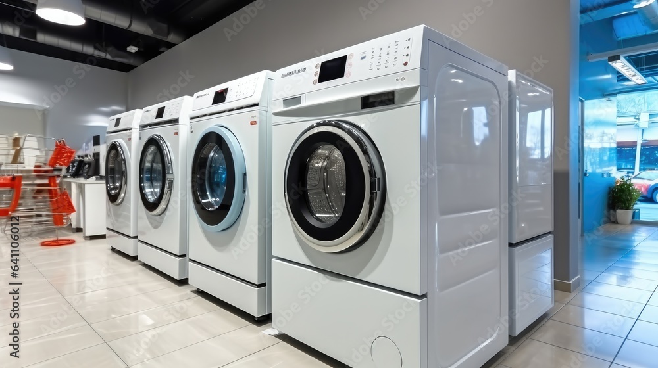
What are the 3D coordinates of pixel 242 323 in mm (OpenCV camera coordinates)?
(-521, 841, 2111)

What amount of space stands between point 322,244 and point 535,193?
1.34 metres

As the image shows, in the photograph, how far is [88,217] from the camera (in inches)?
186

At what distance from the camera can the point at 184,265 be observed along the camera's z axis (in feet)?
9.29

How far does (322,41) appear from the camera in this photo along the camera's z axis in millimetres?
3912

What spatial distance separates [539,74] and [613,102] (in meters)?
5.58

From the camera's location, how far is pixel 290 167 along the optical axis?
5.81 feet

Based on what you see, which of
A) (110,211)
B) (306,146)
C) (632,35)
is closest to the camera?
(306,146)

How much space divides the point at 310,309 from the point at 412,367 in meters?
0.57

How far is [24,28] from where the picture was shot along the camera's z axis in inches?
208

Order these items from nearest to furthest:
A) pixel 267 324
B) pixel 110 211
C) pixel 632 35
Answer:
pixel 267 324, pixel 110 211, pixel 632 35

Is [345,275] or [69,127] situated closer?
[345,275]

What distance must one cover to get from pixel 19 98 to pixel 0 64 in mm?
983

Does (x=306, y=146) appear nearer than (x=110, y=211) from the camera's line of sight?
Yes

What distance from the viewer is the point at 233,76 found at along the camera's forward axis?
5.02 meters

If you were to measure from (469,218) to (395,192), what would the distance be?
0.41 metres

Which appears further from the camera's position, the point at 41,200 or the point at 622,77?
the point at 622,77

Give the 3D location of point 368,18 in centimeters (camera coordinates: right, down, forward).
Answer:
(39, -164, 348)

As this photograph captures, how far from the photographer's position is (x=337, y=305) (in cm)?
157

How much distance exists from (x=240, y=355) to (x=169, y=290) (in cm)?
127

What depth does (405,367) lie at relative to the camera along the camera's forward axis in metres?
1.31

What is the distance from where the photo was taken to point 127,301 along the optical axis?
2.48 metres

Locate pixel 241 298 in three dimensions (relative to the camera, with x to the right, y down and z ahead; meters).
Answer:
(-0.54, 0.71, 2.16)
